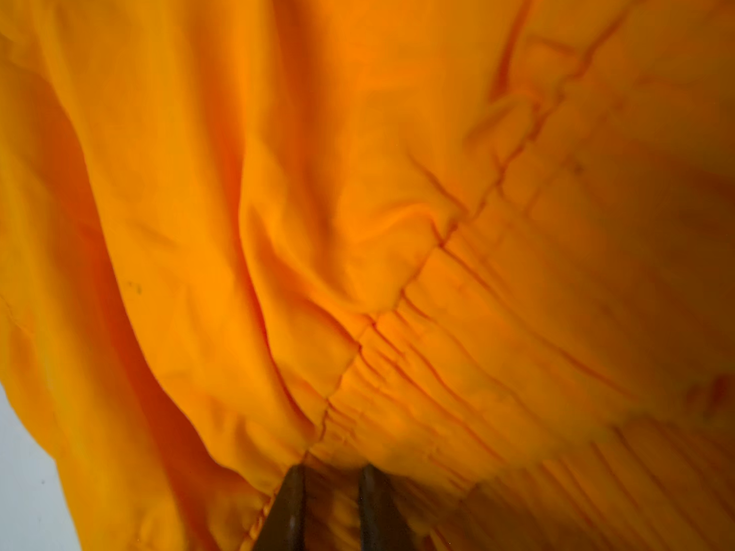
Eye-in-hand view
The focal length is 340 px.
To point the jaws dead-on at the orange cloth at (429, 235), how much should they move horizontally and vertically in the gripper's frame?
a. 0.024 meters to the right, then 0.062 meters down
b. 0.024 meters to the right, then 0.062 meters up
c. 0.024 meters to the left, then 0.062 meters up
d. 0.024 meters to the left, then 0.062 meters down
b
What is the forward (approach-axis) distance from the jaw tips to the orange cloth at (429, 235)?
0.016 meters
